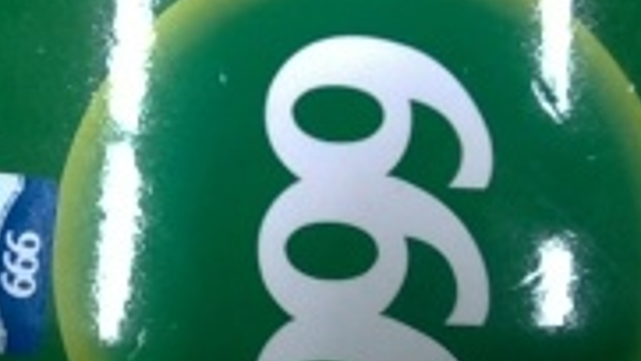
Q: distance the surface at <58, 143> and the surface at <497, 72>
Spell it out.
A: Four centimetres
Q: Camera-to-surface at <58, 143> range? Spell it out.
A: Seven centimetres
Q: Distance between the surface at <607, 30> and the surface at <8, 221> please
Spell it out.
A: Six centimetres
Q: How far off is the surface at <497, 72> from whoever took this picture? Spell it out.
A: Seven centimetres
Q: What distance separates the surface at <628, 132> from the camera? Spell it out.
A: Seven centimetres
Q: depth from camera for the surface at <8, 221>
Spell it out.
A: Seven centimetres
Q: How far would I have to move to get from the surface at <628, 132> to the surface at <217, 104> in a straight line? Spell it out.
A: Four centimetres
